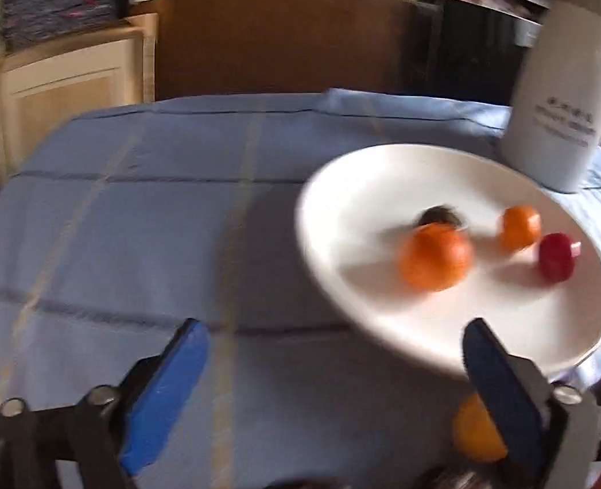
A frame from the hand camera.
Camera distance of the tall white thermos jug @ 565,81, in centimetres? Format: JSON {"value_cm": 28.5}
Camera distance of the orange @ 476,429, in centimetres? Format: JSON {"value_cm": 13.1}
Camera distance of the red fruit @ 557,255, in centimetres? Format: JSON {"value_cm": 21.5}
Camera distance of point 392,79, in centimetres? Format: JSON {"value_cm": 103.2}
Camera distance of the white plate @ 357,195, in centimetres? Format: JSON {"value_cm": 29.3}
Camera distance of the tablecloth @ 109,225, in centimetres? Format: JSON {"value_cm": 27.3}
